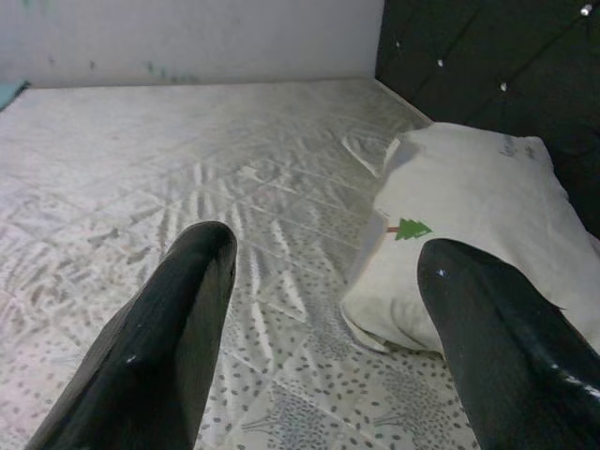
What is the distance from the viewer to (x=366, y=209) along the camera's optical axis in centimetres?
74.7

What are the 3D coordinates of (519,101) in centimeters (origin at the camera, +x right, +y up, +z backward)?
(46.5, 26.7, -82.4)

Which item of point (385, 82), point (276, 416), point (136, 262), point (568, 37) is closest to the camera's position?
point (276, 416)

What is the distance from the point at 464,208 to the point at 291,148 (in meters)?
0.535

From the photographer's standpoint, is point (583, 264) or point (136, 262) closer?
point (583, 264)

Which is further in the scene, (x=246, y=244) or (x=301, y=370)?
(x=246, y=244)

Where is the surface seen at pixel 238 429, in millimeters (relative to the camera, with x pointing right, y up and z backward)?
(-70, -216, -404)

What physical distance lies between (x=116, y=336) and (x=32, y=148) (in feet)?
3.402

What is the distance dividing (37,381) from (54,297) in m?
0.133

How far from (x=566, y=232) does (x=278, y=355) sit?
39.2 cm

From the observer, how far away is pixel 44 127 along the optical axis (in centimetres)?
97.8

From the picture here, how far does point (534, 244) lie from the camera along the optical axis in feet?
1.474

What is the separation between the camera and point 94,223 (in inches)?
26.47

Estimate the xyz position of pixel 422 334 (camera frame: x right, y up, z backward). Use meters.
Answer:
(0.136, -0.126, -0.441)

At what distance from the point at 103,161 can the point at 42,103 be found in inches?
17.94

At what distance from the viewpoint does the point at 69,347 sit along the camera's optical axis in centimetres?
47.4

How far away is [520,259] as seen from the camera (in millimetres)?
430

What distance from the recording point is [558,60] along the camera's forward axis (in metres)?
0.730

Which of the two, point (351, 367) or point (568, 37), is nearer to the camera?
point (351, 367)

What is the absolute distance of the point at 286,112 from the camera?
3.694 feet

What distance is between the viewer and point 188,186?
78.1 cm

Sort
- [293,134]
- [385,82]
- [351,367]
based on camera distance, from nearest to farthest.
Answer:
[351,367]
[293,134]
[385,82]

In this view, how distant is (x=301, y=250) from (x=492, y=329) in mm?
570
